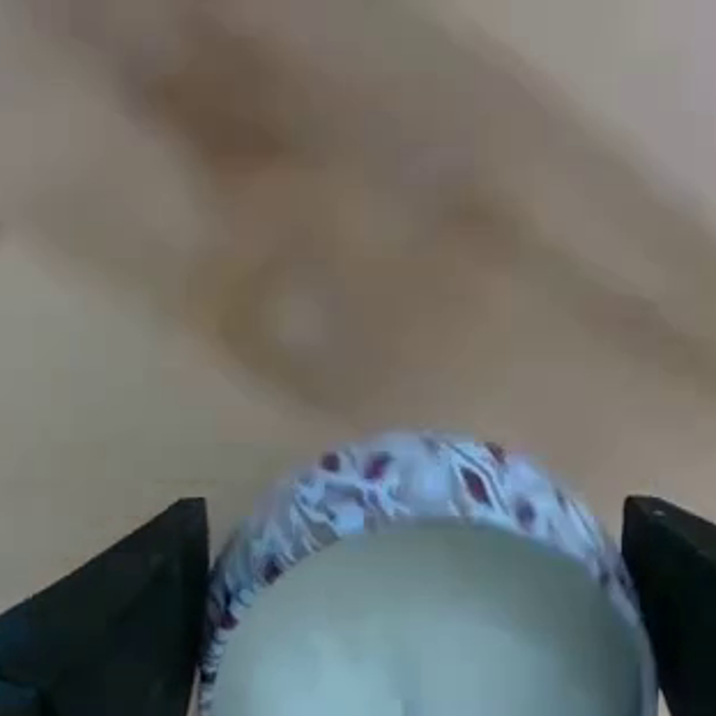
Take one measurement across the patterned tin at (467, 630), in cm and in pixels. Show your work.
Real span ~ 5.4 cm
Edges: (206, 630), (645, 630)
Span in the image = 645 - 206 = 439 px
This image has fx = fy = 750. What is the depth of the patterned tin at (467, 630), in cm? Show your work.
Distance from the camera = focal length * real span / span in the image = 750 * 5.4 / 439 = 9.2 cm
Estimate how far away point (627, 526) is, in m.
0.102
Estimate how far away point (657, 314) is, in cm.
11.3
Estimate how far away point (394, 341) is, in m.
0.116
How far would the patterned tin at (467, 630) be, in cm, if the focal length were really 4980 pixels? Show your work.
Distance from the camera = focal length * real span / span in the image = 4980 * 5.4 / 439 = 61.3 cm
